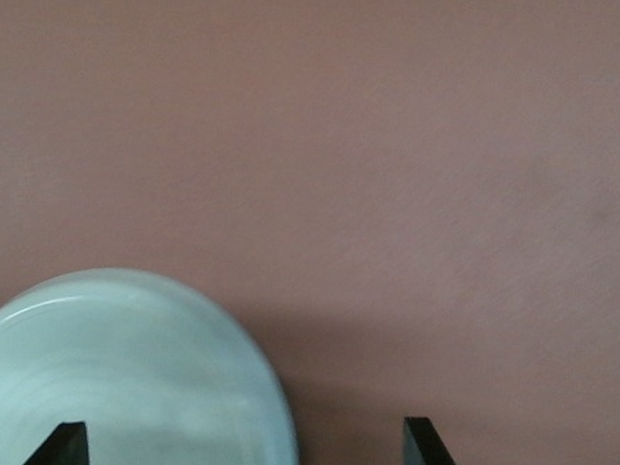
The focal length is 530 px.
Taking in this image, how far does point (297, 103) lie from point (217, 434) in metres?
0.151

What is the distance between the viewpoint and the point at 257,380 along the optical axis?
8.73 inches

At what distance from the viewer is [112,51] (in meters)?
0.263

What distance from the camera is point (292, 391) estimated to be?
23.9 centimetres

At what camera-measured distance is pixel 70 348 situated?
0.746 feet

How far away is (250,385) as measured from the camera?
219 mm

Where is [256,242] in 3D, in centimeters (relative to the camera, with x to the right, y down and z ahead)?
(-2.5, 0.5, 24.8)

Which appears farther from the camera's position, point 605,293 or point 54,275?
point 54,275

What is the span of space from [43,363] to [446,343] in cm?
17.8

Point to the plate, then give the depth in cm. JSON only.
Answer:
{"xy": [113, 414], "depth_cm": 22.5}

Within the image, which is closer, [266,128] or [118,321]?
[118,321]

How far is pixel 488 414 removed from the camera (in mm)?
233

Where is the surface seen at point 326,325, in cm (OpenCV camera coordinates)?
(0.7, 4.2, 24.1)

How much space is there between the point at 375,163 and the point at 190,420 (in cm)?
13.9

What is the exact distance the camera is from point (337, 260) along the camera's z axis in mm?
244

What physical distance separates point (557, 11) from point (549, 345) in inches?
5.91

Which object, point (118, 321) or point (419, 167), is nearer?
point (118, 321)

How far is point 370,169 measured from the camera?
9.71 inches
